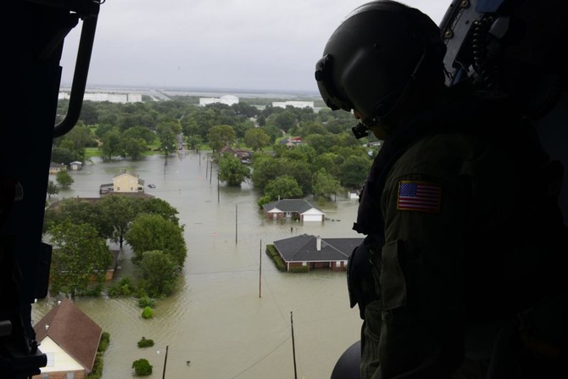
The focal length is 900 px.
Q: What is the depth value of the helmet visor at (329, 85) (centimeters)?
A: Roughly 199.8 cm
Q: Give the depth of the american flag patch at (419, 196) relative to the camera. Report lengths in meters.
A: Roughly 1.860 m
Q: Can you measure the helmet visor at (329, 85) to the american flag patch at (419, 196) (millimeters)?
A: Roughly 333 mm
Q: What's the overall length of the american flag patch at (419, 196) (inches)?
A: Roughly 3.3 in
